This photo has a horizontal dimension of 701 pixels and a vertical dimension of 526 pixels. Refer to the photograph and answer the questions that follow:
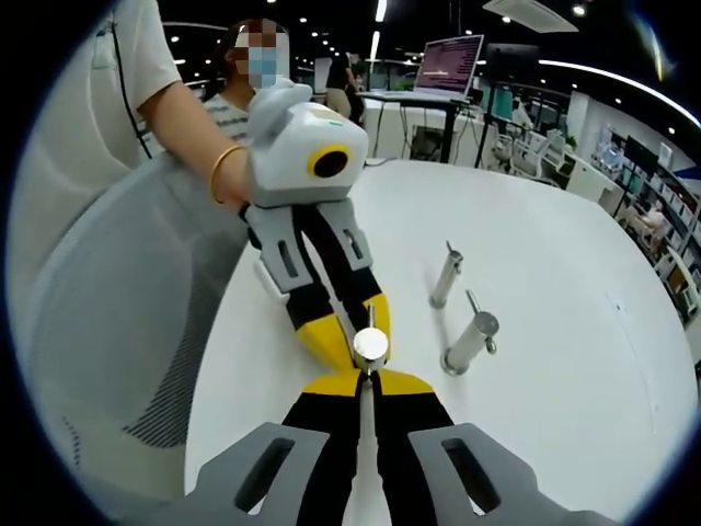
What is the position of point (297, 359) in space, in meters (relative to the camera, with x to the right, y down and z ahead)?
(-0.053, 0.076, 0.176)

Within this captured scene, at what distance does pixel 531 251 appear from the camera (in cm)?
28.9

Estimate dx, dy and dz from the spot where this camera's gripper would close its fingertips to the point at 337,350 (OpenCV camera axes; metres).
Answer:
(-0.018, -0.013, 0.006)

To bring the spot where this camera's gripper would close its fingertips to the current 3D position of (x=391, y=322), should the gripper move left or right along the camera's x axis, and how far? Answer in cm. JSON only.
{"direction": "right", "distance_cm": 2.3}

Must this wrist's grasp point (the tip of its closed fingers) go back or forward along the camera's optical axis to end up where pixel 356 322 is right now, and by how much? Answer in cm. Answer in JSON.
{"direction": "forward", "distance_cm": 3.4}

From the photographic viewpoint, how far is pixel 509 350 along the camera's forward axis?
0.591 feet

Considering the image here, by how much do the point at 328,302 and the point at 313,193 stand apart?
73 millimetres

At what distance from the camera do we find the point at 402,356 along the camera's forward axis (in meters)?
0.181

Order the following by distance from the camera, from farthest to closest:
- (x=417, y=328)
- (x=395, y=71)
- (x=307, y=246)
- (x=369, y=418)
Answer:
(x=395, y=71) > (x=307, y=246) > (x=417, y=328) > (x=369, y=418)

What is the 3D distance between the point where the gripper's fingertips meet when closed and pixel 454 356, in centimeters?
7.7

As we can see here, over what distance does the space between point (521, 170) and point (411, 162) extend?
188.1cm

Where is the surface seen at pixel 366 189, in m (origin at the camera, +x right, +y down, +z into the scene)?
(0.009, -0.141, 0.398)

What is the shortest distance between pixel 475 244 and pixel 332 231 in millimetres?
218

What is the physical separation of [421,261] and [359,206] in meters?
0.142

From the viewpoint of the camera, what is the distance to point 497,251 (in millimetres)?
285

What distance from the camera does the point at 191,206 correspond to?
235 mm

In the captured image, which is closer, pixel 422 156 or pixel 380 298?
pixel 380 298

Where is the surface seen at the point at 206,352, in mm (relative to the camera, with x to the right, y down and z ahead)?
(-143, 78, 170)

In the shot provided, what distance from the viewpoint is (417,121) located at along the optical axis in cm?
164.0

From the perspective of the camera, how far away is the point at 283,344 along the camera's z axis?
0.608ft

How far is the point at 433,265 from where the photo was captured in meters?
0.260

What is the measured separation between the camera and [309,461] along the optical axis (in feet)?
0.137

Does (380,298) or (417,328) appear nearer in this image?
(380,298)

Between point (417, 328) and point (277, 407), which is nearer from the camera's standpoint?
point (277, 407)

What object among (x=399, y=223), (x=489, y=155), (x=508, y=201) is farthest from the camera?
(x=489, y=155)

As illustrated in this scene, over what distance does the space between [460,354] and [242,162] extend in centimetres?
23.0

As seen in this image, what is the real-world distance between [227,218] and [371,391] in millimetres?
295
